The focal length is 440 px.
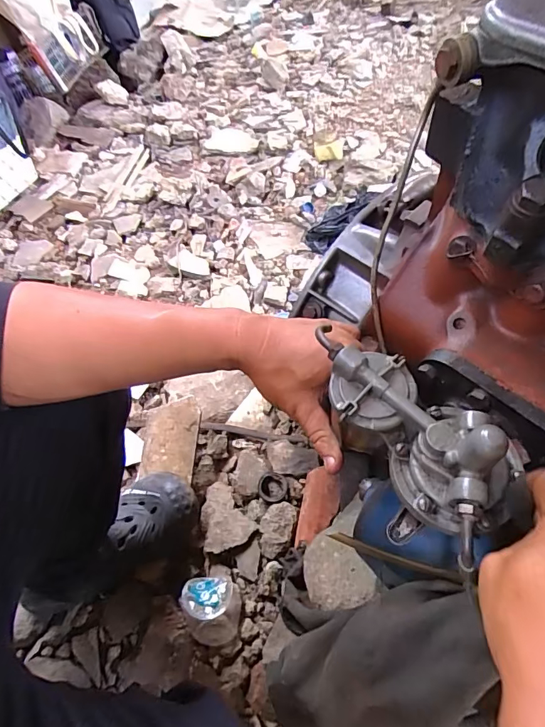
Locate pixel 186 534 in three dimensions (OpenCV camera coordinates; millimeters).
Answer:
(-132, 262, 675)

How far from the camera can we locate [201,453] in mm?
790

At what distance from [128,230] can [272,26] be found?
1376 millimetres

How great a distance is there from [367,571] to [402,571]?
12.0 cm

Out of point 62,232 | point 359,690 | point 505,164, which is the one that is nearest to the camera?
point 505,164

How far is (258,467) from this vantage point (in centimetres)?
74.5

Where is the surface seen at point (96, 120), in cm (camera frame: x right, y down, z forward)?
(-54.2, -74.9, 136.2)

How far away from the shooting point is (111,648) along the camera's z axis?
2.038 feet

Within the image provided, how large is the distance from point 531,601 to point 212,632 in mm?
563

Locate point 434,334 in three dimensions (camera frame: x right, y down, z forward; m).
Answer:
(0.126, -0.023, 0.336)

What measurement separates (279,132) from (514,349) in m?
1.270

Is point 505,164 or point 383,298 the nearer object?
point 505,164

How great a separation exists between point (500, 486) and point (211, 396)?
2.107 feet

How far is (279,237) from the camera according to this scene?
1.108m

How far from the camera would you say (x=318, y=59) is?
163.4 centimetres

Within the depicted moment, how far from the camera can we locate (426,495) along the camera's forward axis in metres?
0.256

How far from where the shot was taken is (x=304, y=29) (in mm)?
1831

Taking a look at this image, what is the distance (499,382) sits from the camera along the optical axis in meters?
0.284

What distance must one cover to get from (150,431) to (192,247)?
0.523 m

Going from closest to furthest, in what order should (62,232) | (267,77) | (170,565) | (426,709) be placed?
(426,709) → (170,565) → (62,232) → (267,77)

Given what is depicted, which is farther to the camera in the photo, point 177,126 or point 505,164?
point 177,126

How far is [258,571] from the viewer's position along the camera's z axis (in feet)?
2.183

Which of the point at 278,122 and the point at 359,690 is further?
the point at 278,122
